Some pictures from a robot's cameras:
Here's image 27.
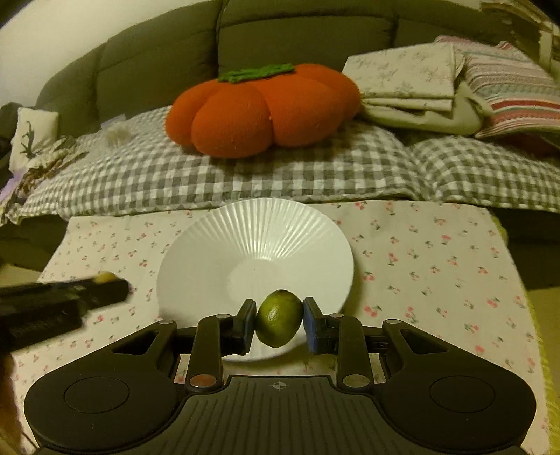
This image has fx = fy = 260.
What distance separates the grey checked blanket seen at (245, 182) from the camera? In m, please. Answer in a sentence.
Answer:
Measured from the camera, the grey checked blanket seen at (245, 182) is 0.398 m away.
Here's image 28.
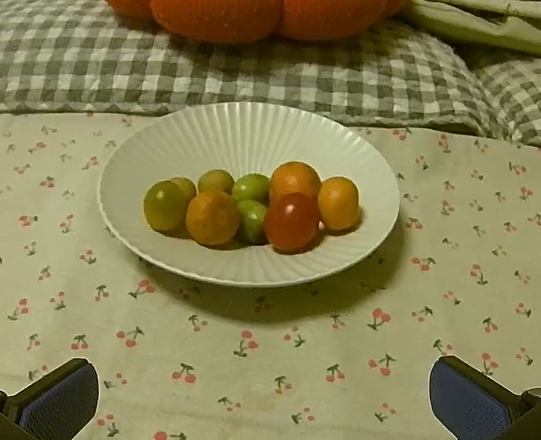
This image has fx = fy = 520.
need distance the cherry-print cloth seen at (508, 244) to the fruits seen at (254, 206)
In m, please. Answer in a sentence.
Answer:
The straight-line distance between the cherry-print cloth seen at (508, 244) and the fruits seen at (254, 206) is 0.210 m.
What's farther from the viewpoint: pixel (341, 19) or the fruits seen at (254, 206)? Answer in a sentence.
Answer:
In this photo, of pixel (341, 19) and the fruits seen at (254, 206), the more distant one is pixel (341, 19).
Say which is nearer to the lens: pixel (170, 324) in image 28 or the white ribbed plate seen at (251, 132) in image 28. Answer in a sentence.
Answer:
Of the white ribbed plate seen at (251, 132) in image 28 and pixel (170, 324) in image 28, the one nearer the lens is pixel (170, 324) in image 28.
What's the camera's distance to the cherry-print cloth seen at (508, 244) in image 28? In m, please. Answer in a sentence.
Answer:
In camera coordinates, the cherry-print cloth seen at (508, 244) in image 28 has a depth of 0.394 m.
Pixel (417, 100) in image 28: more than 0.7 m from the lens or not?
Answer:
No.
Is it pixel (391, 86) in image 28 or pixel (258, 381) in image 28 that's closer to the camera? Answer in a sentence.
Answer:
Comparing how far pixel (391, 86) in image 28 and pixel (258, 381) in image 28 are from the camera, the nearer is pixel (258, 381) in image 28.
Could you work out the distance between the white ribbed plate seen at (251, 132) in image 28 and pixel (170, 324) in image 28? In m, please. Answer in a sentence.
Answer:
The segment joining the white ribbed plate seen at (251, 132) in image 28 and pixel (170, 324) in image 28 has a length of 0.196 m.
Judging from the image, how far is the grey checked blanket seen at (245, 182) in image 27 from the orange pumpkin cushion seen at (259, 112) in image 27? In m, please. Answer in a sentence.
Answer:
As the crow flies, the grey checked blanket seen at (245, 182) in image 27 to the orange pumpkin cushion seen at (259, 112) in image 27 is 0.111 m.
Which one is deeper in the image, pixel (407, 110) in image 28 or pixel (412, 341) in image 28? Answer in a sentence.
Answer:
From the camera's viewpoint, the farther of pixel (412, 341) in image 28 and pixel (407, 110) in image 28 is pixel (407, 110) in image 28.
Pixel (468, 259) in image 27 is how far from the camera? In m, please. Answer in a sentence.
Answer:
The image puts pixel (468, 259) in image 27 at a depth of 0.275 m.
